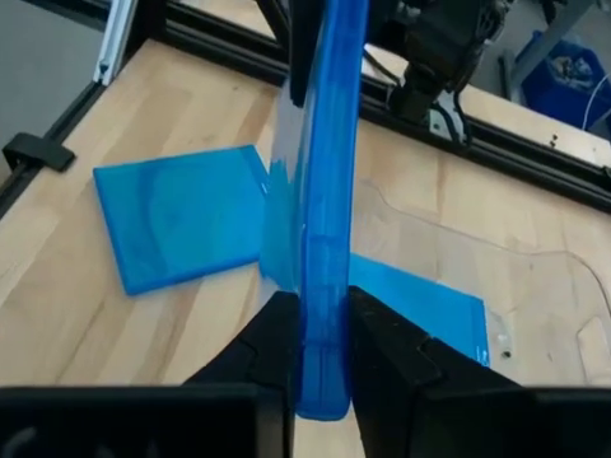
Query: Give me the range from the camera to pixel column 168, row 286. I need it in mm.
Result: 359 millimetres
Query: If I'm looking through this camera, how far away is pixel column 191, row 225 in mm?
Result: 386 millimetres
Query: Camera distance of pixel column 147, row 132 in mm?
Result: 443 millimetres
Query: Estimate how far from the lens pixel column 40, row 54 is. I need it in mm.
Result: 1530 millimetres
Query: Do you think pixel column 401, row 208 or pixel column 162, row 260 is closer to the camera?
Result: Pixel column 162, row 260
Query: How distant is pixel column 168, row 286 from pixel column 191, row 225 in mm?
Result: 62 millimetres
Query: How far off is pixel column 162, row 353 from whoever took this picture in mm?
Result: 329 millimetres
